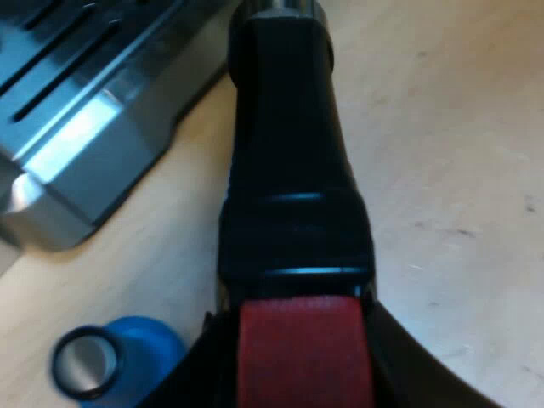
(1) Looking at this photo, what's the depth of the espresso machine located at (85, 144)? (in mm)
Solution: About 221 millimeters.
(2) Looking at this photo, what's the depth of the point at (278, 97)? (in mm)
Solution: About 104 millimeters.
(3) Please tell me the depth of the point at (32, 157) as seen from the camera. (in mm)
Solution: About 214 millimeters.
(4) From the camera's point of view, is the point at (107, 290) more than 200 millimeters away? True or false?
Solution: True.
(5) Find the real distance, not the image one, between the point at (107, 290) and the espresso machine located at (85, 144). (in mm)
Solution: About 73 millimeters.
